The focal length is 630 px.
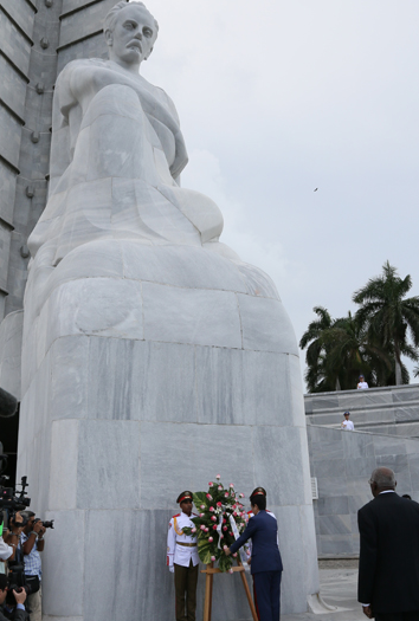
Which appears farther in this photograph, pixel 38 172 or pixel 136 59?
pixel 38 172

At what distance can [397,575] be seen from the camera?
405 cm

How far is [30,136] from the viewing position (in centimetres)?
2636

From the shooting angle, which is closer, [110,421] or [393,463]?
[110,421]

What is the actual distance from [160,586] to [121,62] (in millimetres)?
9123

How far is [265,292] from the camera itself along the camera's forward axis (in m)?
9.04

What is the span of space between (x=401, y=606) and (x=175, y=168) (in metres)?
9.50

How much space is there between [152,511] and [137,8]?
364 inches

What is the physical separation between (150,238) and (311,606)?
17.5 feet

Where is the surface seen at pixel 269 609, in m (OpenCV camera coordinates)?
(0.56, 2.78, 5.90)

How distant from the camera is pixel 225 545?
6584mm

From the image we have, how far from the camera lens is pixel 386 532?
13.7ft

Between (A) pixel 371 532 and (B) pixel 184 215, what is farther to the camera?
(B) pixel 184 215

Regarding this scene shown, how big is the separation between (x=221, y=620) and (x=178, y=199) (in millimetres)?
5998

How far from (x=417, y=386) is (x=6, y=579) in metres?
20.6

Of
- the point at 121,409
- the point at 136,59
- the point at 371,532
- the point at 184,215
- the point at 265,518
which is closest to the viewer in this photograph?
the point at 371,532

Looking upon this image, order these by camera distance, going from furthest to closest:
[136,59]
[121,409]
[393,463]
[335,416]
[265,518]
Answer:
[335,416] → [393,463] → [136,59] → [121,409] → [265,518]

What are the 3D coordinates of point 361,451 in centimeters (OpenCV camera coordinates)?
(414, 384, 1724)

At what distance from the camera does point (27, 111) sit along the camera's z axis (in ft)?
87.7

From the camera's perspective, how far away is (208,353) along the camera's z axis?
8.18 m

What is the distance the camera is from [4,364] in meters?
11.1

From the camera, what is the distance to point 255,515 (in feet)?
21.1

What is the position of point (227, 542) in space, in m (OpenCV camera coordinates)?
(0.19, 2.43, 6.65)
